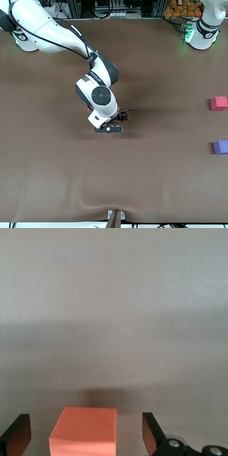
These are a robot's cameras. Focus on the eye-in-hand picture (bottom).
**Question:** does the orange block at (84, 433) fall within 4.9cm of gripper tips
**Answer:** yes

